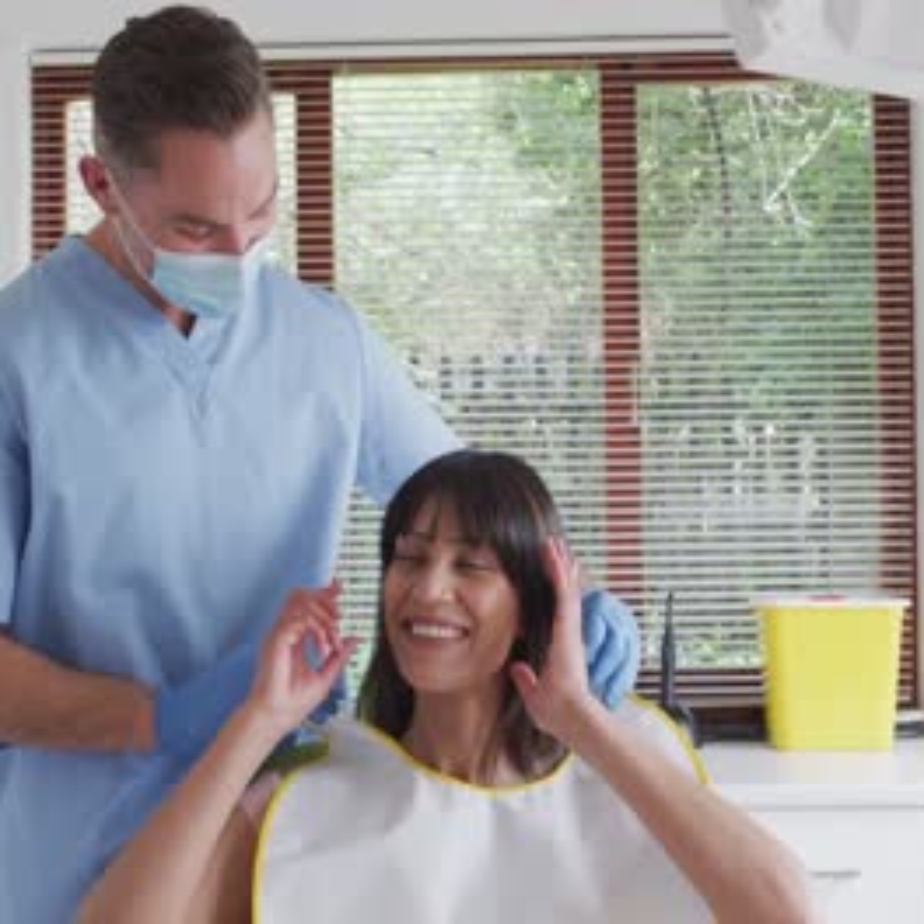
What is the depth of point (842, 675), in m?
3.297
